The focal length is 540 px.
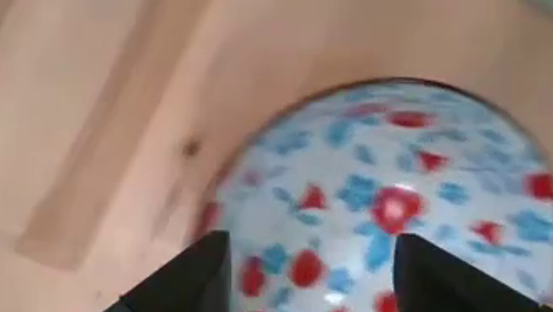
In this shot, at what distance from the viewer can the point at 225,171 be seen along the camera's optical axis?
8.12 inches

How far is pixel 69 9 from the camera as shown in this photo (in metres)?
0.185

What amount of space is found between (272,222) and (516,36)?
11.9 cm

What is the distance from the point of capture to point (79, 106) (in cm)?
19.3

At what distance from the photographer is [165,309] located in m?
0.070

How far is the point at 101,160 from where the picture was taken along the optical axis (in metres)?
0.199

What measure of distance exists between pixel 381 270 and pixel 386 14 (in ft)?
0.319

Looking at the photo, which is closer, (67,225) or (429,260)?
(429,260)

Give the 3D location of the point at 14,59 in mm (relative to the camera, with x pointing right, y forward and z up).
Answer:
(-90, 186, 33)

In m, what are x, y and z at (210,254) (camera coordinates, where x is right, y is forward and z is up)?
(-0.011, 0.092, -0.017)

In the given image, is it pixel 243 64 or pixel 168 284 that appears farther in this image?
pixel 243 64

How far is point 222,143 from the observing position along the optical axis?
20.4 centimetres

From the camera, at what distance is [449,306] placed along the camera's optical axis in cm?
8.2

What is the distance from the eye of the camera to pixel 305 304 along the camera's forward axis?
0.204 m

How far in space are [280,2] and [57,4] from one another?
77 millimetres

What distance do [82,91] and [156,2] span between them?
41mm

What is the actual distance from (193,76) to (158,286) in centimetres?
12.8

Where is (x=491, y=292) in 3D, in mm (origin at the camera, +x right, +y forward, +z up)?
(31, 79, -20)

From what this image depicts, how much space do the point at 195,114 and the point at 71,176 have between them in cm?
5.1

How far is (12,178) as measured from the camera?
0.195m
